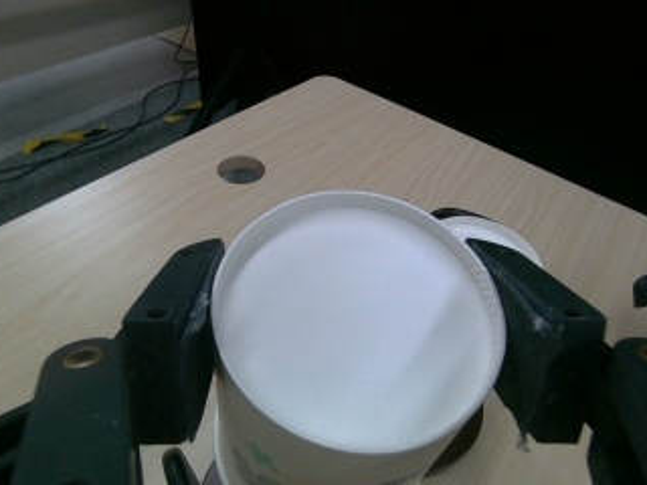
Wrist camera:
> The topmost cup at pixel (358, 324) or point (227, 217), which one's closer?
the topmost cup at pixel (358, 324)
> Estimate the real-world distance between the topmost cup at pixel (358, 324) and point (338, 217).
approximately 24 millimetres
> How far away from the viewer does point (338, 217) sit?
approximately 93 millimetres
